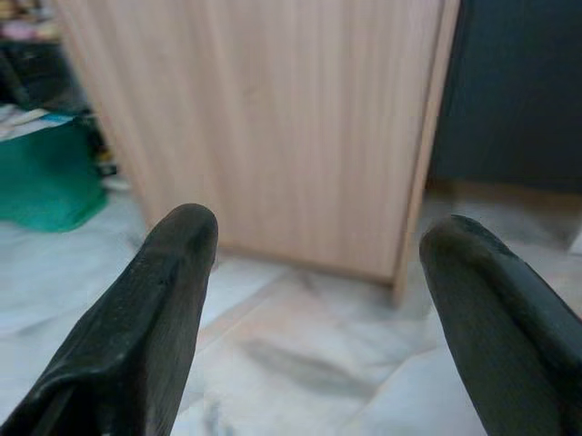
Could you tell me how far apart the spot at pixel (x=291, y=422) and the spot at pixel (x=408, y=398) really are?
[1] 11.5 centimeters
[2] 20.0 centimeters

2

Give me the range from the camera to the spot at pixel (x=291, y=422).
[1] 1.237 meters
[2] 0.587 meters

2

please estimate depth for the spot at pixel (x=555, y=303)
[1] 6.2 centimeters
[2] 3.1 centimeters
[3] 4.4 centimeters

1

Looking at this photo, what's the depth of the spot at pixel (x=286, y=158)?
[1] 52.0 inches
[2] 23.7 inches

2

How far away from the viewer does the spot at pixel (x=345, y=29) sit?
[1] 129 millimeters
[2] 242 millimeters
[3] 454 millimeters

3

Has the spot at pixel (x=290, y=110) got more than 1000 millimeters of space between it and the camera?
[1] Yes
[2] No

2

